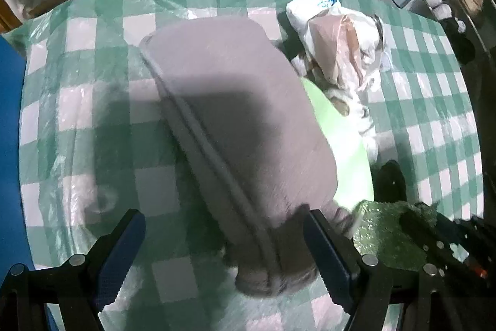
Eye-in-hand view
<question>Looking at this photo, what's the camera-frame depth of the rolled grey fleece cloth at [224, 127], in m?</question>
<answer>0.141</answer>
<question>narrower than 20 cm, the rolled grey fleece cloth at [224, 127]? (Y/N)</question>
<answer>Y</answer>
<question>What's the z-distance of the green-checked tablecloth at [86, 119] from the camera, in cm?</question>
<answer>15.4</answer>
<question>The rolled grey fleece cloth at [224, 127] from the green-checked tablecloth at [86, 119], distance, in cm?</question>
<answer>10.4</answer>
